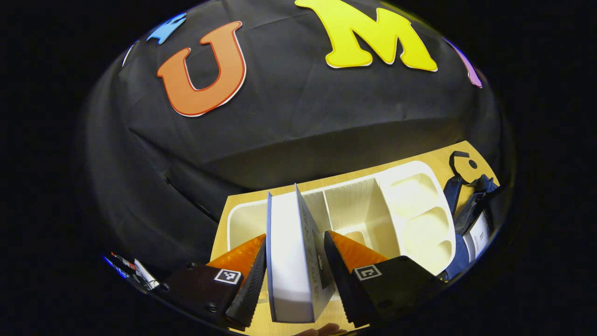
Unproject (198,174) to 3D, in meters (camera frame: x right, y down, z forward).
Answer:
(-0.366, 0.020, 0.461)

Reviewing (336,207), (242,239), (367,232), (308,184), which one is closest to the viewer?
(242,239)

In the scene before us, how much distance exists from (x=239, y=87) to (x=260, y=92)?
0.05m

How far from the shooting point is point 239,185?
1.618 feet

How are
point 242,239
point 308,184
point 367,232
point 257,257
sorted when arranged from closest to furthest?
1. point 257,257
2. point 242,239
3. point 367,232
4. point 308,184

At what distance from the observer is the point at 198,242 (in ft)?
1.72

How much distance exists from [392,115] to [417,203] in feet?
0.87

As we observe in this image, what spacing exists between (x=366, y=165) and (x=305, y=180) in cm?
20.5

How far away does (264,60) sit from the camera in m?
0.23

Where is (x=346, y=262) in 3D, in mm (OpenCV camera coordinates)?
(34, 71, 78)

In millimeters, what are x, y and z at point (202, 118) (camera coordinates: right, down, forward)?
(-248, -153, 308)

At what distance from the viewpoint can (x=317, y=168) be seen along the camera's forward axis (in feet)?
1.42

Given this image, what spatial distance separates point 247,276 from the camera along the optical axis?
64mm

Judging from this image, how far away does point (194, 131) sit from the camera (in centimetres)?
32.9

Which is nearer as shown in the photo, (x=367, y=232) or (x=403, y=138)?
(x=367, y=232)

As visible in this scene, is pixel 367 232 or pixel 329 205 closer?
pixel 329 205

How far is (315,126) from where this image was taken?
0.34 m

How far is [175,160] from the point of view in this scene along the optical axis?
0.40 meters

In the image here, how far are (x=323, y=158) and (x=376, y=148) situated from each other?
0.16 m

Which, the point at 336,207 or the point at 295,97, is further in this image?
the point at 295,97

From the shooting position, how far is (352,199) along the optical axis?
22.1 centimetres

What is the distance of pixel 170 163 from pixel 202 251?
1.712 feet

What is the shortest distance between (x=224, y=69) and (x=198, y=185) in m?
0.48
